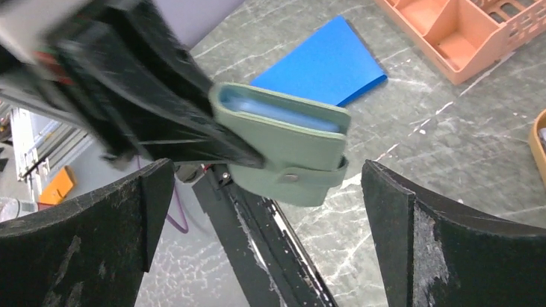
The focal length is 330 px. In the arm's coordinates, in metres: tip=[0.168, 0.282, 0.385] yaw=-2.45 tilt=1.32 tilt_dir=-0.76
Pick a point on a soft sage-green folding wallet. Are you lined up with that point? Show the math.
Soft sage-green folding wallet: at (303, 170)
Going straight down, the gripper lands at: (321, 199)
Gap right in the image ~ -0.002 m
Gap up in the image ~ 0.013 m
Image right, in the arm's axes = (cos(yaw), sin(yaw)) = (cos(-2.45), sin(-2.45)) = (-0.770, -0.638)
Image up, in the arm's axes = (-sin(yaw), cos(yaw)) = (0.638, -0.770)
Move = gap right * image right + gap up * image up = -0.002 * (-0.770, -0.638) + 0.013 * (0.638, -0.770) = (0.010, -0.009) m
Goal = tip + move = (0.168, 0.282) + (0.010, -0.009) = (0.178, 0.273) m
Length of the move = sqrt(0.010**2 + (-0.009)**2) = 0.013 m
Lined up (within 0.02 m)? 0.013 < 0.02, so yes
